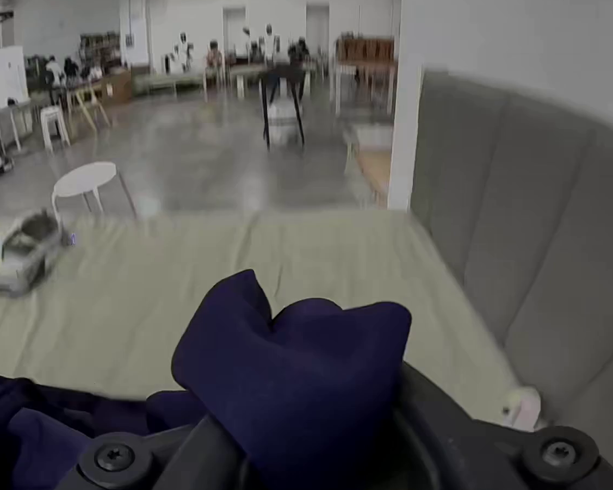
A straight line from the surface at [547, 373] to the surface at [428, 314] would be 0.23 m long.
The distance separating the surface at [378, 131] and the surface at [404, 264] is roughly 2.69 m.
The scene depth at the surface at [154, 134] is 3.37 m.
The surface at [404, 264] has a depth from the camera of 0.60 m.
The surface at [428, 314] lies at roughly 0.49 m from the camera.
The distance from the camera to the surface at [547, 373] is 0.29 m.
The picture puts the surface at [192, 185] at a depth of 2.17 m.
By my estimate, the surface at [121, 141] is 3.21 m from the camera.
